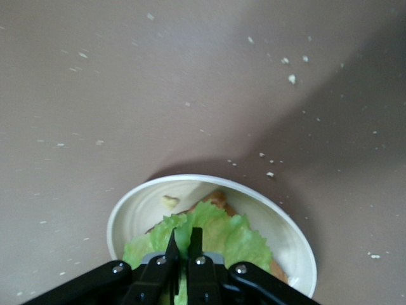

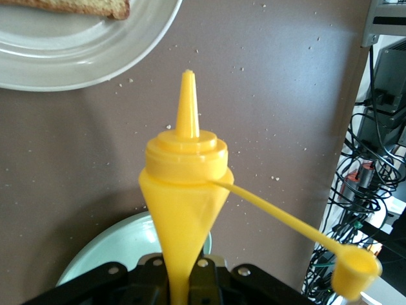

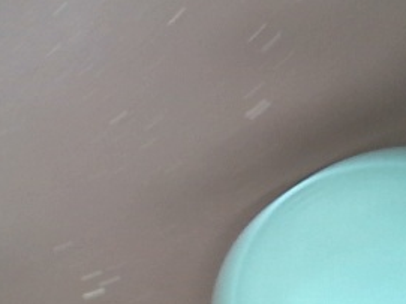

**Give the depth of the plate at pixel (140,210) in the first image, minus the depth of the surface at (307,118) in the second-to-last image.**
-0.174 m

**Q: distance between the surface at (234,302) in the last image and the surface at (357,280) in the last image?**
0.077 m

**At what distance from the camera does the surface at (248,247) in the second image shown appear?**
0.480 m

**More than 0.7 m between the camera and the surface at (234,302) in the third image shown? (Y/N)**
N

